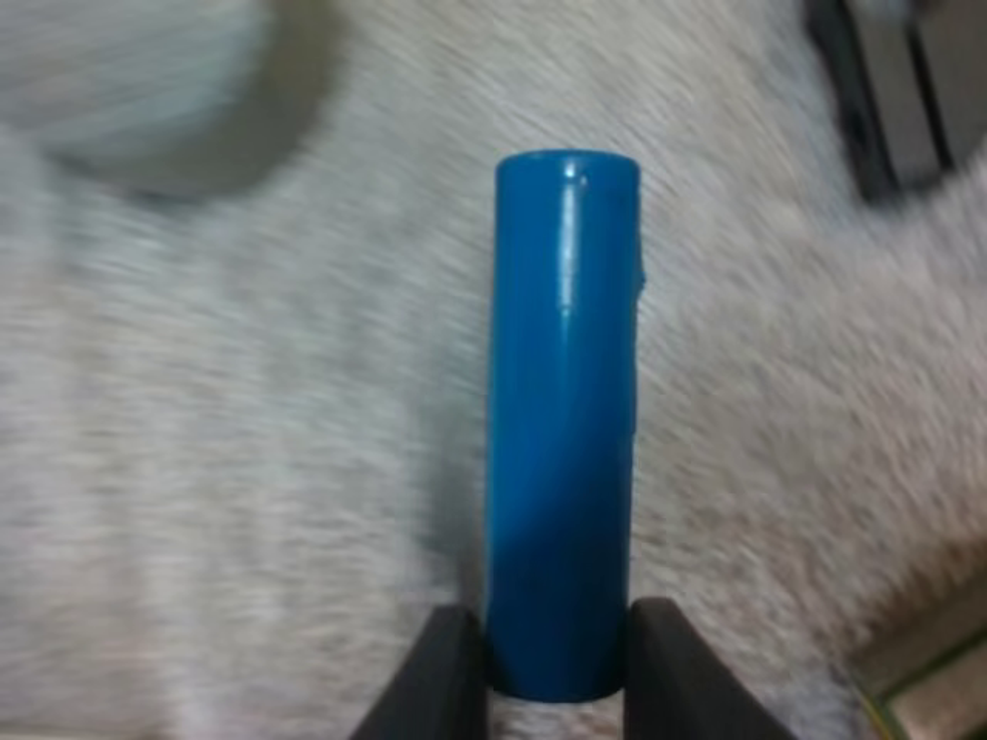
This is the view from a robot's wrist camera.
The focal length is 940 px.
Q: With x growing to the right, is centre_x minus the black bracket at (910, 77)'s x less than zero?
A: yes
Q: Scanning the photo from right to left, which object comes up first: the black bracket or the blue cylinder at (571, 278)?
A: the black bracket
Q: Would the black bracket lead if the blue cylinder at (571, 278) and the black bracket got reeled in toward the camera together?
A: no
